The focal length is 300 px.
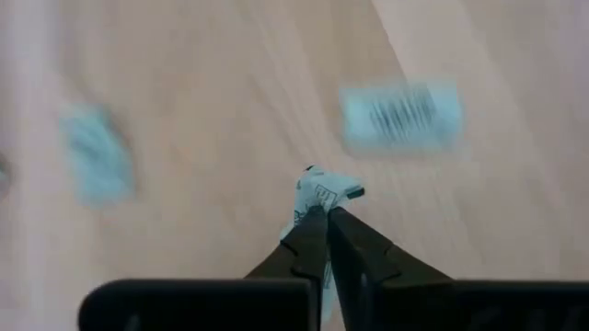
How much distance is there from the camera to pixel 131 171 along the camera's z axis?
16.8 cm

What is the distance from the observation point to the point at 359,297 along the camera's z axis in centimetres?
7.1

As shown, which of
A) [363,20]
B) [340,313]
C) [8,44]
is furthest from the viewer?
[8,44]

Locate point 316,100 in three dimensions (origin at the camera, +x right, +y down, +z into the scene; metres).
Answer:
(0.011, -0.037, 0.164)

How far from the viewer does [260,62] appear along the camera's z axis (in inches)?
6.81

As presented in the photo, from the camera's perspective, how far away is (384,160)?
0.501ft

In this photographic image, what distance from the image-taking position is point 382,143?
154 millimetres

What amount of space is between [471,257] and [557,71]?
0.106 m

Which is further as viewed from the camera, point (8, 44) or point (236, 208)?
point (8, 44)

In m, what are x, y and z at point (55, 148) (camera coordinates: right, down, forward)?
(-0.145, -0.012, 0.177)

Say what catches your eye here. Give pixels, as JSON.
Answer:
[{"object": "sachet", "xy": [324, 189]}]

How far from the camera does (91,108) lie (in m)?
0.180

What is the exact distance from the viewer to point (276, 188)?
15.6 centimetres

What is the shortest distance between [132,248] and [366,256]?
0.459 ft

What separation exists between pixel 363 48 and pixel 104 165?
0.161 meters

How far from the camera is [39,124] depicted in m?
0.182

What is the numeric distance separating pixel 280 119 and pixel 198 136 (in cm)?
4.7

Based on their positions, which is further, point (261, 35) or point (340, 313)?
point (261, 35)
